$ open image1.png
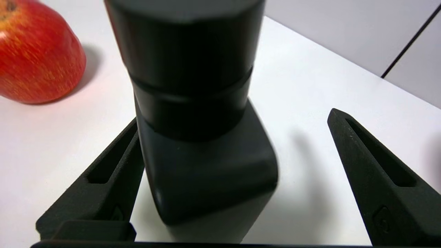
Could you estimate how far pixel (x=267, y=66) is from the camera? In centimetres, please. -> 25.9 cm.
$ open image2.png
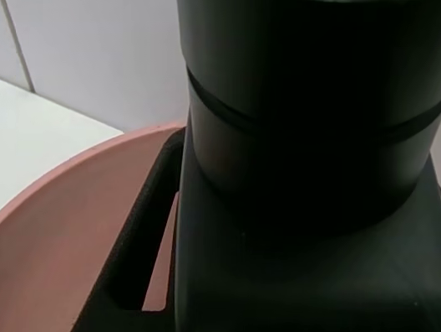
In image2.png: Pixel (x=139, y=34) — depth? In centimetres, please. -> 21.3 cm.
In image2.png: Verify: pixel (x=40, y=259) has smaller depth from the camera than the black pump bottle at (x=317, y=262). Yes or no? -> No.
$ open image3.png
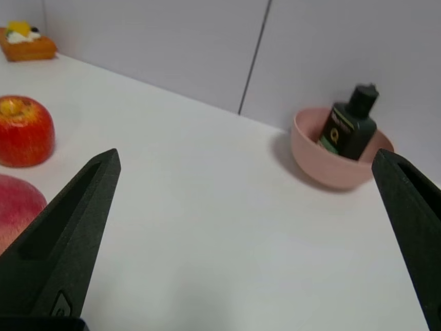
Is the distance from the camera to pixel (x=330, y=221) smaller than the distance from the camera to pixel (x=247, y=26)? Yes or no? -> Yes.
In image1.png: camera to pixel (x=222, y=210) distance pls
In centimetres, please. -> 6.1 cm.
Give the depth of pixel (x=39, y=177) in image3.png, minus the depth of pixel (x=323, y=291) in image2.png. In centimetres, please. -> 32.1 cm.
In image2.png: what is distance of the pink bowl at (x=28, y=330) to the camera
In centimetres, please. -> 15.3 cm.
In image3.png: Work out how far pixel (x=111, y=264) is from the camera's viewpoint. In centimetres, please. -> 31.6 cm.
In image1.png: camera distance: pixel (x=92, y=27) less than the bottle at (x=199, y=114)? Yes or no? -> No.
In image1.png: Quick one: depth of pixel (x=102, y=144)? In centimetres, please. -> 17.7 cm.
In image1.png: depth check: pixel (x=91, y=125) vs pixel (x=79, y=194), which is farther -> Pixel (x=91, y=125).
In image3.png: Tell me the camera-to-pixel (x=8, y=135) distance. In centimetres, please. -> 35.2 cm.
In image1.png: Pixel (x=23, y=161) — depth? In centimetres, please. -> 16.3 cm.
